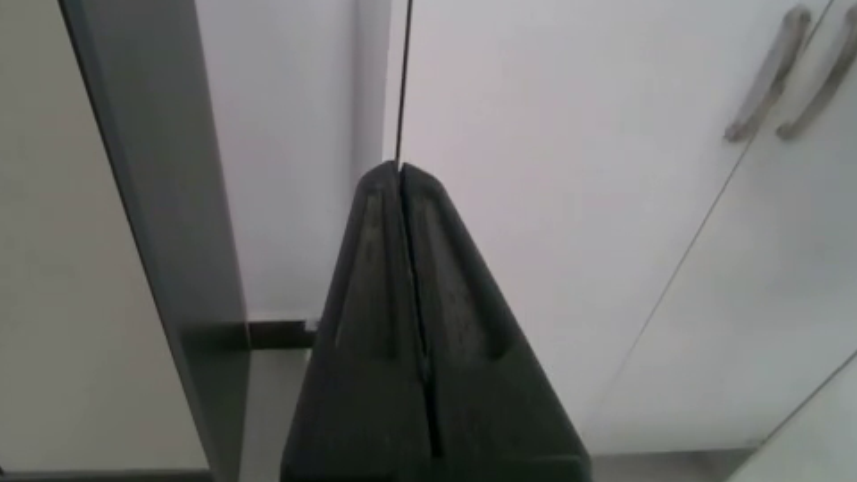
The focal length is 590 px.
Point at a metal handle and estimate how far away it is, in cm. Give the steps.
Position in the image: (768, 86)
Endpoints: (738, 142), (807, 9)
Apparent size = √((807 − 738)² + (142 − 9)²) = 150 px
Actual size ≈ 7.0 cm
Distance from the camera = focal length × actual size / apparent size = 590 × 7.0 / 150 = 27.5 cm
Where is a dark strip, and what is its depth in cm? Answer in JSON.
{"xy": [275, 334], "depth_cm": 82.6}
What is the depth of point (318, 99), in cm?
54.7
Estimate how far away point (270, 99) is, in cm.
54.5
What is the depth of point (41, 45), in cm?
25.4
